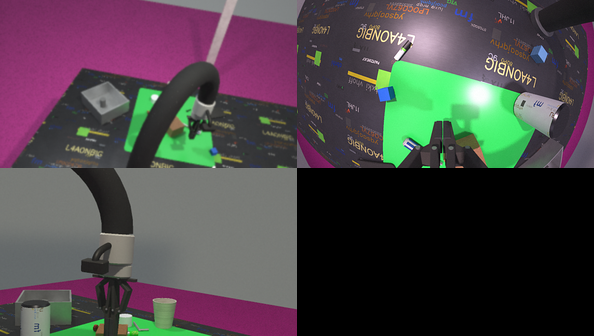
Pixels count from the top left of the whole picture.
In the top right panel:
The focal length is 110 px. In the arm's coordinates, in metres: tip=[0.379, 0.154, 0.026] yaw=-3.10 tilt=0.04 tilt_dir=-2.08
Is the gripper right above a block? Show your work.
Block: pixel (386, 94)
Going straight down, the gripper lands at: (441, 111)
Gap right in the picture: about -0.103 m
Gap up in the picture: about 0.039 m
Picture right, in the arm's axes = (cos(yaw), sin(yaw)) = (cos(-3.10), sin(-3.10)) = (-0.999, -0.042)
Picture up, in the arm's axes = (-sin(yaw), cos(yaw)) = (0.042, -0.999)
Move = gap right * picture right + gap up * picture up = -0.103 * (-0.999, -0.042) + 0.039 * (0.042, -0.999) = (0.105, -0.035) m
Target = tip + move = (0.379, 0.154) + (0.105, -0.035) = (0.484, 0.119) m
Distance to move = sqrt(0.105^2 + (-0.035)^2) = 0.111 m
Lined up (within 0.02 m)? 0.111 >= 0.02, so no
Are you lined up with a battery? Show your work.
Battery: pixel (403, 50)
Going straight down, the gripper lands at: (441, 111)
Gap right in the picture: about -0.075 m
Gap up in the picture: about 0.120 m
Picture right, in the arm's axes = (cos(yaw), sin(yaw)) = (cos(-3.10), sin(-3.10)) = (-0.999, -0.042)
Picture up, in the arm's axes = (-sin(yaw), cos(yaw)) = (0.042, -0.999)
Move = gap right * picture right + gap up * picture up = -0.075 * (-0.999, -0.042) + 0.120 * (0.042, -0.999) = (0.080, -0.117) m
Target = tip + move = (0.379, 0.154) + (0.080, -0.117) = (0.459, 0.037) m
Distance to move = sqrt(0.080^2 + (-0.117)^2) = 0.142 m
Lined up (within 0.02 m)? 0.142 >= 0.02, so no
